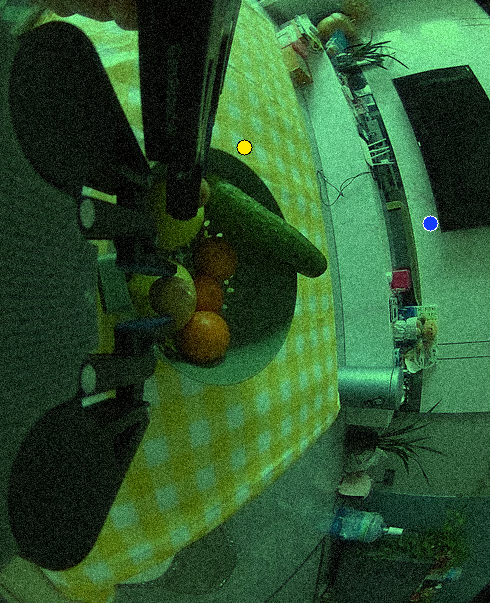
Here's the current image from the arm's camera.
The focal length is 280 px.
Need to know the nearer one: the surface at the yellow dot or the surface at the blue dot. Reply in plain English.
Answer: The surface at the yellow dot is the nearer one.
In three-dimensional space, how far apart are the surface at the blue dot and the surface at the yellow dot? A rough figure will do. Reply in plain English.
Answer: Best guess: 6 ft.
